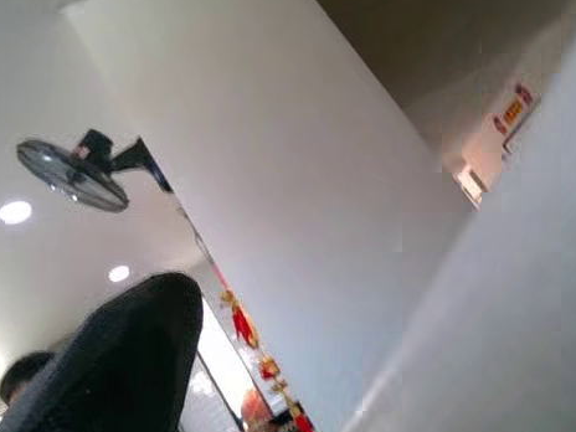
In camera coordinates, point 529,428 has a depth of 12.8cm.
The distance between the lens and point 551,379 is 12.7cm.
The z-distance from the camera to point 190,294 is 9.3cm.
The camera is separated from point 144,410 by 7.3cm.
In this image, the depth of point 81,359 is roughly 6.9cm.
